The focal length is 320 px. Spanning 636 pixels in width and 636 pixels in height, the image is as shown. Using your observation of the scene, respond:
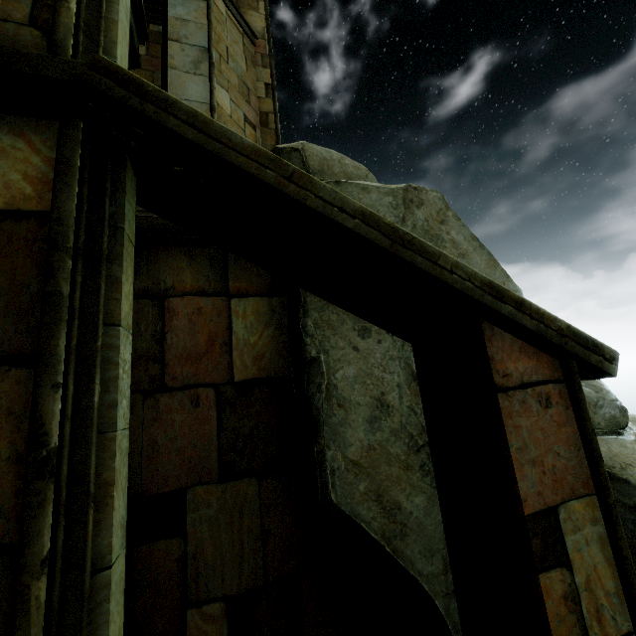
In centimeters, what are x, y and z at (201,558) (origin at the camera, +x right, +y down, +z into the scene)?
(-130, 268, 353)

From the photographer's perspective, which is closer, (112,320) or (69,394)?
(69,394)

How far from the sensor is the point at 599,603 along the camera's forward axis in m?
1.72

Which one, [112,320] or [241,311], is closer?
[112,320]

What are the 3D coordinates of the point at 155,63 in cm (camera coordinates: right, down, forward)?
(-290, -455, 568)

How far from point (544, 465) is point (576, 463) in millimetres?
262

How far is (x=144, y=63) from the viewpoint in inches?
221

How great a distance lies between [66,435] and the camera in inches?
51.8

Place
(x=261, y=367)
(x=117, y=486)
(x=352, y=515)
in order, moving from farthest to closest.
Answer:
1. (x=261, y=367)
2. (x=352, y=515)
3. (x=117, y=486)

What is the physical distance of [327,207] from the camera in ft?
5.62

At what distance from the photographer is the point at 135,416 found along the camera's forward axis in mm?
3682

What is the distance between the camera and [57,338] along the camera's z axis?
1.33m

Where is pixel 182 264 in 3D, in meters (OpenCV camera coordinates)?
(-1.82, -0.72, 4.28)

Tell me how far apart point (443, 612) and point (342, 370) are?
2900 millimetres

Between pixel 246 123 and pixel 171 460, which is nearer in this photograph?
pixel 171 460

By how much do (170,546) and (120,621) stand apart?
2.44m

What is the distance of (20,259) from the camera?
55.5 inches

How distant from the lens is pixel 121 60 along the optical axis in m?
2.05

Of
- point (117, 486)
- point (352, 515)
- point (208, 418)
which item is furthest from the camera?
point (208, 418)

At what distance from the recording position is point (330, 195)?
1.74m

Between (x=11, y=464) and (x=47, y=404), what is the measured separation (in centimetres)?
25

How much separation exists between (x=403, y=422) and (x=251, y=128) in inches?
248

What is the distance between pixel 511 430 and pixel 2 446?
242 centimetres
